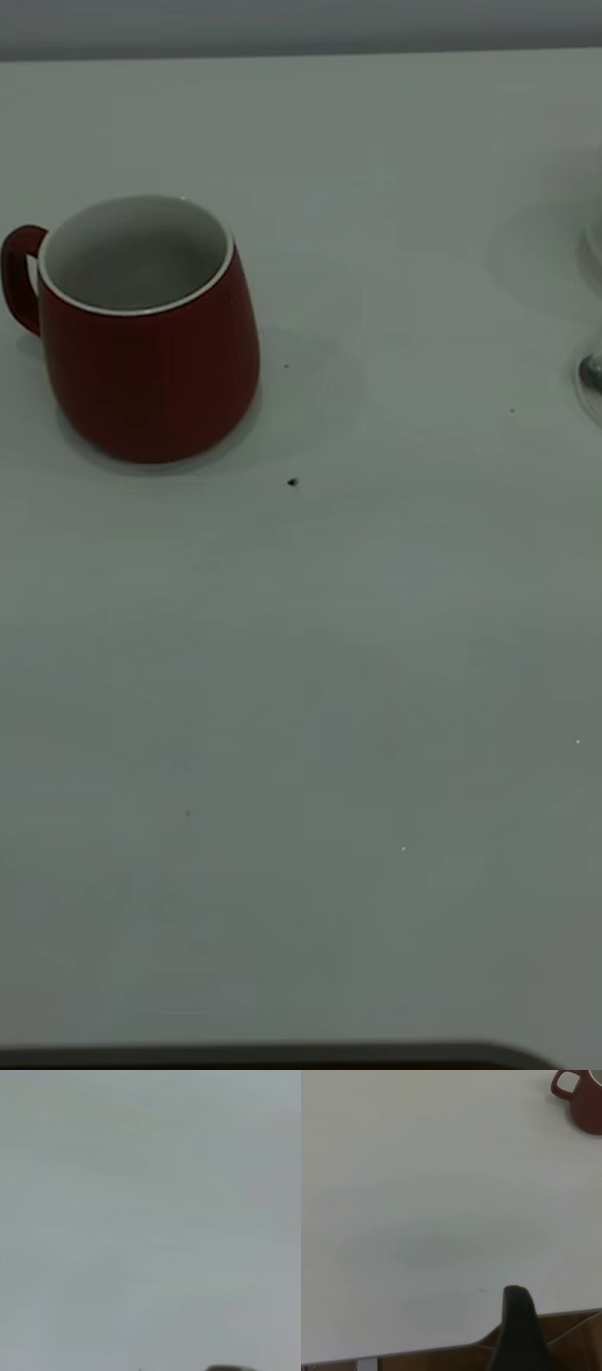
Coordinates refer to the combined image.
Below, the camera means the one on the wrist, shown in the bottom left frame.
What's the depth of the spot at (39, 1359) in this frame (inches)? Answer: Looks like 17.8 in.
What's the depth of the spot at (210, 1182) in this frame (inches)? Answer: Looks like 19.2 in.
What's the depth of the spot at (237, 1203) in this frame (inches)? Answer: Looks like 19.1 in.
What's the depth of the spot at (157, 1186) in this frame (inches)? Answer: Looks like 19.0 in.
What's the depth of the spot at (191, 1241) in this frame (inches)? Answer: Looks like 18.7 in.
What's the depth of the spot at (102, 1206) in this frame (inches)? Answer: Looks like 18.8 in.
